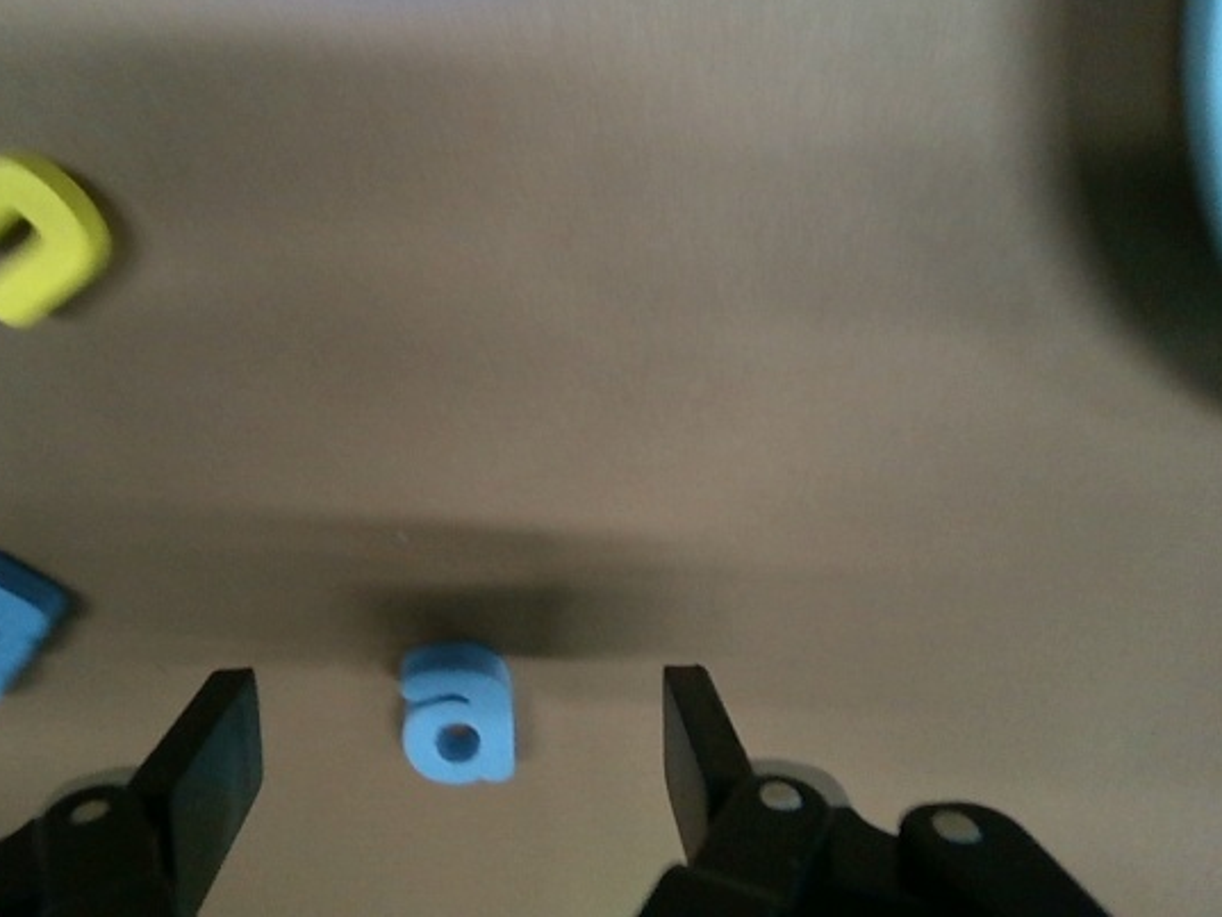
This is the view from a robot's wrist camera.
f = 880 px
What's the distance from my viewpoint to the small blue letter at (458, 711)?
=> 185 mm.
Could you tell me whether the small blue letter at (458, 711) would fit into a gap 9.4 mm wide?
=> Nope.
